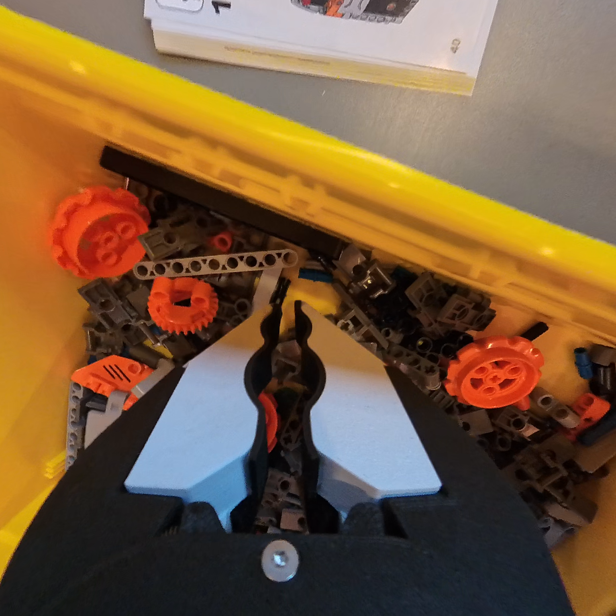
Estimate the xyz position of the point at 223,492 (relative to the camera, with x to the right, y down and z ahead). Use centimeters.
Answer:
(-1.8, 3.9, 6.4)

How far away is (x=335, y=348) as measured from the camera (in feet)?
0.339

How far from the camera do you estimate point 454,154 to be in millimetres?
142

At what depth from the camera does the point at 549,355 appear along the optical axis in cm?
15.8

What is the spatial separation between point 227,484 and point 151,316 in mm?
92

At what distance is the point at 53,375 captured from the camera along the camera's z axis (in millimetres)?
145

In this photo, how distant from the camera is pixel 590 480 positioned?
0.161 m

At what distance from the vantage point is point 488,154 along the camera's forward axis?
141 millimetres

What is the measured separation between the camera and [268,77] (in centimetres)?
13.7

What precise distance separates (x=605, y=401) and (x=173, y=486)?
19.2 cm

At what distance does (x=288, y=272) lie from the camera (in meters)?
0.150

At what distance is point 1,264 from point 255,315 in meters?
0.087

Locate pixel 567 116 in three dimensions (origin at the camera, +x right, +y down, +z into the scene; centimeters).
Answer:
(9.8, -7.2, 13.7)

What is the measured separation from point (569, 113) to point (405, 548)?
0.539ft

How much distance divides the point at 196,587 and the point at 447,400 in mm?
143

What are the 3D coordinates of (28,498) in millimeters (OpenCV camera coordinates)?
(-150, 102, 155)

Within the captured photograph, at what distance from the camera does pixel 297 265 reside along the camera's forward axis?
14.9 centimetres
